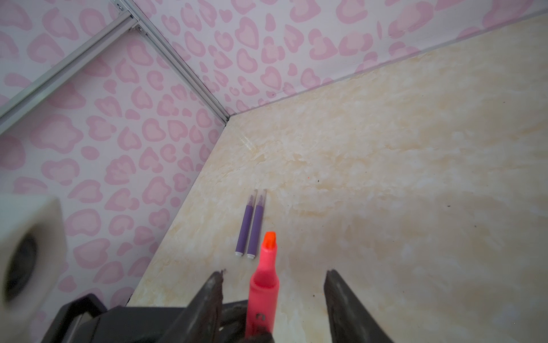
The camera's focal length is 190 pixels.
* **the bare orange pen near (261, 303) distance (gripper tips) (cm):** 1.0
